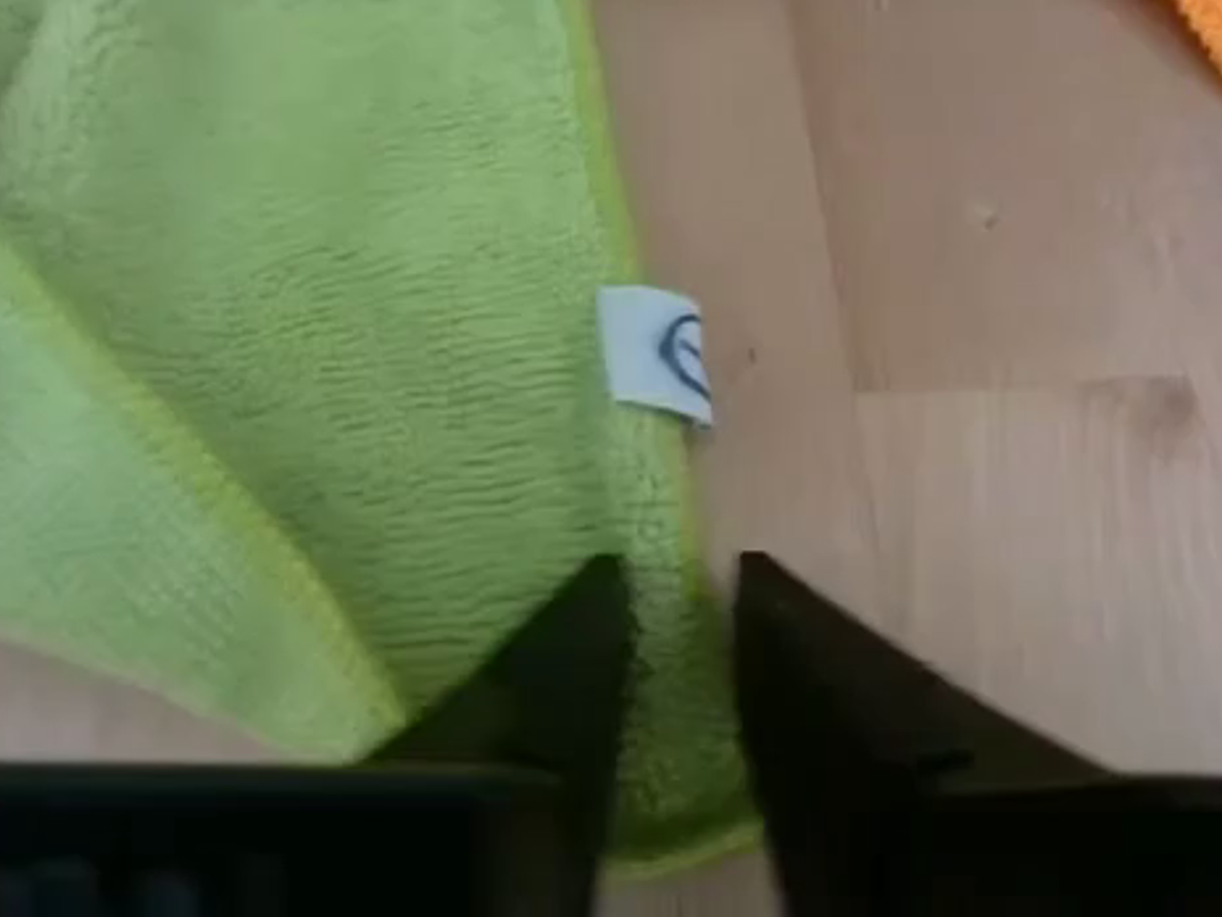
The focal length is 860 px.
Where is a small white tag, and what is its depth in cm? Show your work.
Location: (651, 357)
Opposite edges: (606, 361), (700, 350)
Apparent size = √((700 - 606)² + (361 - 350)²) = 95 px
Actual size ≈ 1.2 cm
Depth = focal length × actual size / apparent size = 860 × 1.2 / 95 = 10.9 cm
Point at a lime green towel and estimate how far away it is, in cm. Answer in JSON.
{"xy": [254, 364], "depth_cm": 12.0}
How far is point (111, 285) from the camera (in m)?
0.12
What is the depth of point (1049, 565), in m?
0.10
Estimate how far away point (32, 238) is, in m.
0.12
